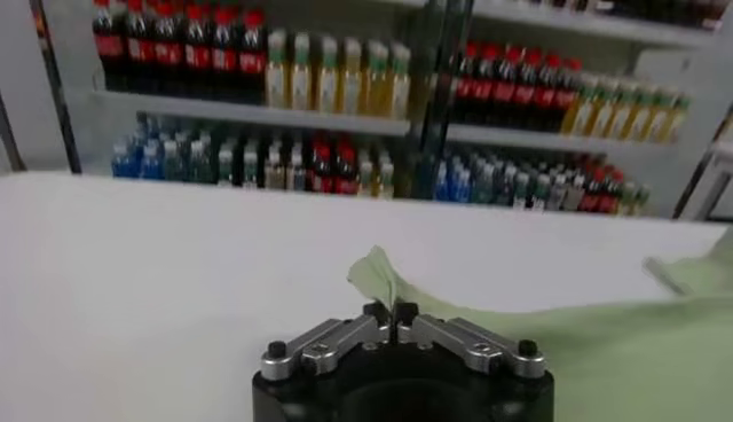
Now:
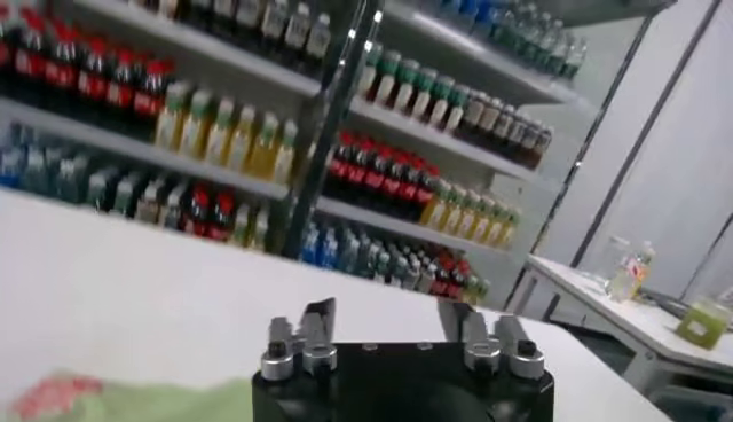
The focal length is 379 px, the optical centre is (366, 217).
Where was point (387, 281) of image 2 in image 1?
[528, 205]
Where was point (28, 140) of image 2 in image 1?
[155, 128]
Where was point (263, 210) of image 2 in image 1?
[383, 151]
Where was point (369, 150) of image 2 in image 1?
[494, 57]
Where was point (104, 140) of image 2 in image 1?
[223, 111]
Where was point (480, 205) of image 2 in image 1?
[636, 96]
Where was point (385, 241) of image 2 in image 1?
[517, 160]
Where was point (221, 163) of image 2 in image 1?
[336, 109]
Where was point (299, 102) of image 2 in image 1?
[397, 21]
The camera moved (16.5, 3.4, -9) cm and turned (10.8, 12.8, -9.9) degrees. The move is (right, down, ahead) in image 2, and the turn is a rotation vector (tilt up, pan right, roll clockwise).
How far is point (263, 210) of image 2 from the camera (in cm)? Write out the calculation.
In image 1: (383, 151)
Lens distortion: small
Without the rotation = (383, 151) rotated by (-10.8, -12.8, 9.9) degrees = (303, 219)
Disparity in x = 303 - 263 = 40 px
Pixels from centre = 303 - 366 = -63 px
Depth = (focal length · move right - pixels from centre · move ahead) / disparity = (379 · 16.5 - (-63) · (-9)) / 40 = (6253.5 - 567) / 40 = 5686.5 / 40 = 142.2 cm
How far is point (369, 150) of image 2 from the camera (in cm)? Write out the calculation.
In image 1: (494, 57)
Lens distortion: small
Without the rotation = (494, 57) rotated by (-10.8, -12.8, 9.9) degrees = (418, 156)
Disparity in x = 418 - 369 = 49 px
Pixels from centre = 418 - 366 = 52 px
Depth = (focal length · move right - pixels from centre · move ahead) / disparity = (379 · 16.5 - 52 · (-9)) / 49 = (6253.5 - (-468)) / 49 = 6721.5 / 49 = 137.2 cm
